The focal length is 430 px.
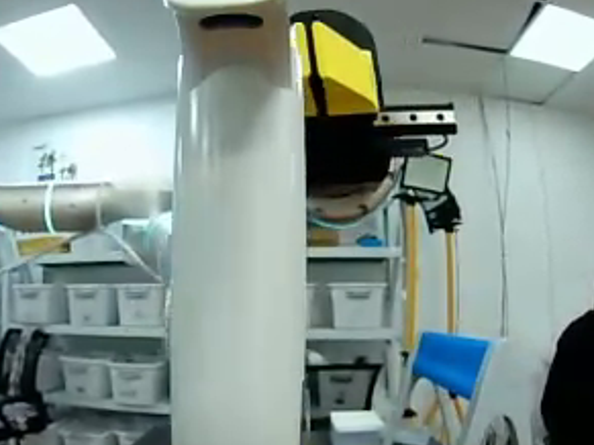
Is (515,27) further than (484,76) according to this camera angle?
No

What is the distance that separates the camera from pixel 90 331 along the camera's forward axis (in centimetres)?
212.1

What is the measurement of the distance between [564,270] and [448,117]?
3137 mm

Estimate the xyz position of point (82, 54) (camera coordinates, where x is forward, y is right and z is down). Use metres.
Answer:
(2.305, -1.263, -1.109)

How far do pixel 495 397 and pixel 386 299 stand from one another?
2070mm

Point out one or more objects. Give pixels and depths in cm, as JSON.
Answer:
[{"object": "pipette", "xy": [235, 235], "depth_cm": 9.3}]

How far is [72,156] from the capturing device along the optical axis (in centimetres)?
293.0

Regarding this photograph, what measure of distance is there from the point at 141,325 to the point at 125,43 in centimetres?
170.4

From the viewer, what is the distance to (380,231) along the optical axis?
272.8 cm

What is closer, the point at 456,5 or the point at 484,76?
the point at 456,5

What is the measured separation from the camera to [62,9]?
186.1cm

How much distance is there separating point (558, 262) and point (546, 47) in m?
1.478

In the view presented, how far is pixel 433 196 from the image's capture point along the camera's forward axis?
2145 millimetres

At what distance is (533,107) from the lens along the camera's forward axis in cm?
297.7

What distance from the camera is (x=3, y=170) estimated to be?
9.623 feet

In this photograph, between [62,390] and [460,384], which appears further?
[62,390]

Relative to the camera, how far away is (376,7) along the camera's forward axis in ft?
7.014

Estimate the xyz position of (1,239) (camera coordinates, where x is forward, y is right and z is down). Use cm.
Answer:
(238.4, -194.6, 3.4)
